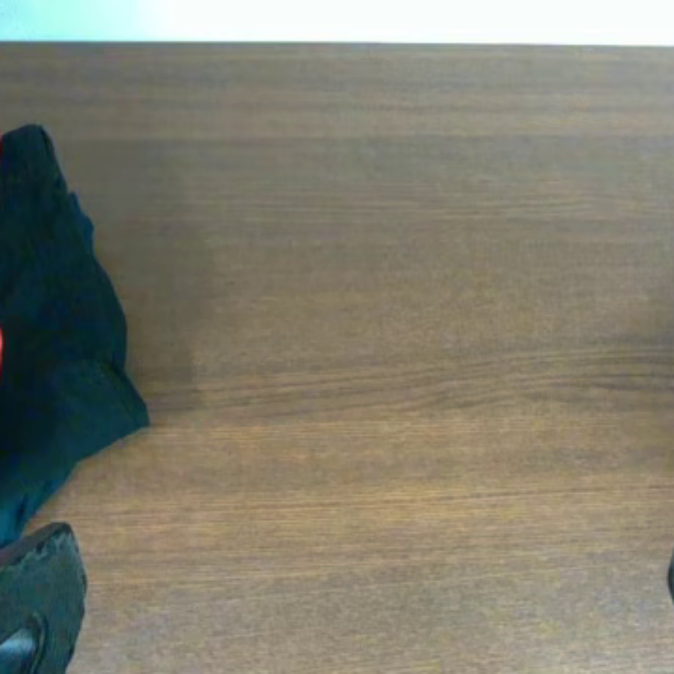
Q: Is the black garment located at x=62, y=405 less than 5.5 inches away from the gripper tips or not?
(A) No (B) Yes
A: A
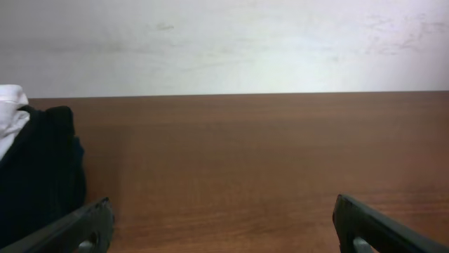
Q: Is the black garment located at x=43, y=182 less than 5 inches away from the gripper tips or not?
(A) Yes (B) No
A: B
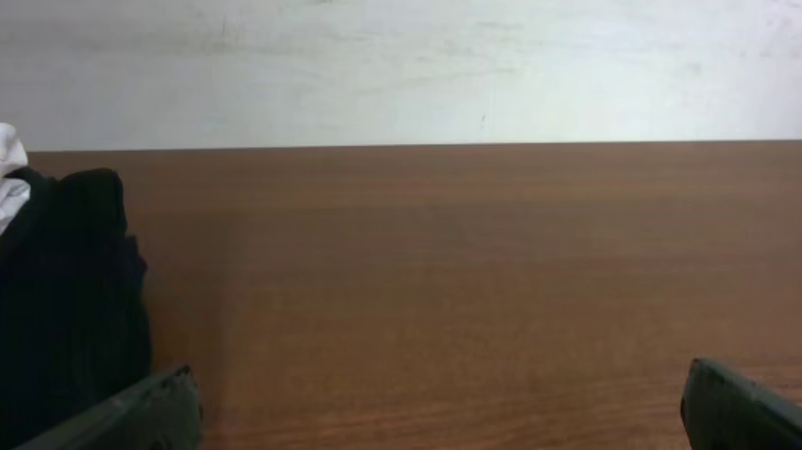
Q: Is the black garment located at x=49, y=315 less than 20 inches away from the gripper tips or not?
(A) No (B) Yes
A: B
